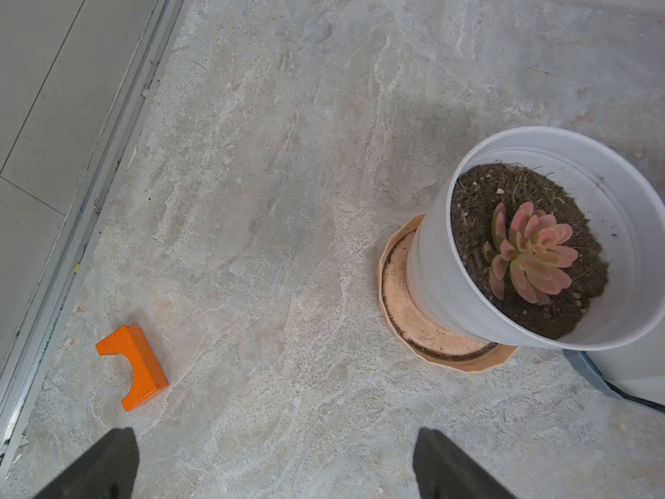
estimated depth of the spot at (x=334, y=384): 28.7 centimetres.
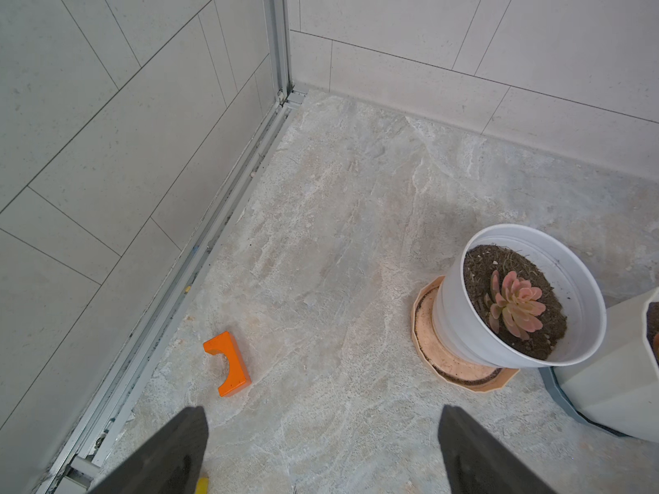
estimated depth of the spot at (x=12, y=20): 18.6 centimetres.
